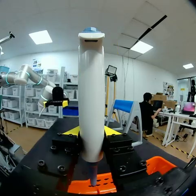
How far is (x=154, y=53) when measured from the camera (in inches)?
90.30

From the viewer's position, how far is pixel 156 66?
3350 millimetres

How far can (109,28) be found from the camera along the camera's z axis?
5.012 feet

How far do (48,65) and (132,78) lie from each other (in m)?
3.06

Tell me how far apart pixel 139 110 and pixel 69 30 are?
2.26 meters

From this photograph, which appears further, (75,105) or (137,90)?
(137,90)

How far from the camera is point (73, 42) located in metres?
2.15

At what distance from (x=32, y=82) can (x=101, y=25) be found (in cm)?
234.5

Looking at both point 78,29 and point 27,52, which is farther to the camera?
point 27,52

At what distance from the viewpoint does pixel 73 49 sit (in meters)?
2.55

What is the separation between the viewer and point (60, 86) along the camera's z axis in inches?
80.83

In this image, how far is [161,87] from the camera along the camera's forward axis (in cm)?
339.7

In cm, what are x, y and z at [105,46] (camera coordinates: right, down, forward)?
(26.1, -162.2, 239.1)

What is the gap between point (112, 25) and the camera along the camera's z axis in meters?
1.41

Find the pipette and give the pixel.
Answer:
(91, 94)

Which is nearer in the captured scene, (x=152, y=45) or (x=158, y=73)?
(x=152, y=45)

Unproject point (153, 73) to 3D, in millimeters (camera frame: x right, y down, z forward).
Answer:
(2619, -1138, 3291)

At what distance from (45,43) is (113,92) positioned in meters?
2.77
